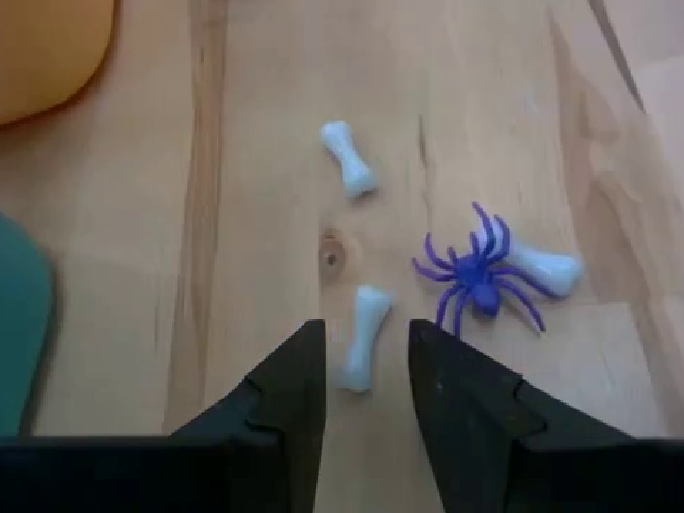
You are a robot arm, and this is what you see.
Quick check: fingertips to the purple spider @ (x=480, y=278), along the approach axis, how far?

The gripper's remaining advance to be level with the purple spider @ (x=480, y=278) is 0.5 cm.

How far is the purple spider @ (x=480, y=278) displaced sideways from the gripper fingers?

Relative to the jaws, the side-to-side position of the purple spider @ (x=480, y=278) is 2.6 cm right.

